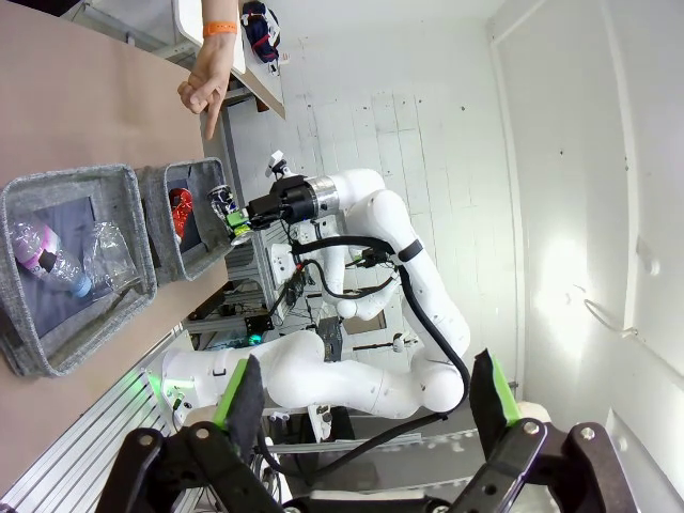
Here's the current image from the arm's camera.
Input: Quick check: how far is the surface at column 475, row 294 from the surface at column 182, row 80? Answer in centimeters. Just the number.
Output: 345.3
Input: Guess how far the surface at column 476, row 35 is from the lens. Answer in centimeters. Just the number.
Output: 319.5
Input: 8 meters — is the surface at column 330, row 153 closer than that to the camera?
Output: yes
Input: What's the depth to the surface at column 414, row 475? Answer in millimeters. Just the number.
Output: 3260
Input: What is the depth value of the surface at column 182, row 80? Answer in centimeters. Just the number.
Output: 85.9
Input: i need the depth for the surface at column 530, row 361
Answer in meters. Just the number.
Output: 3.548
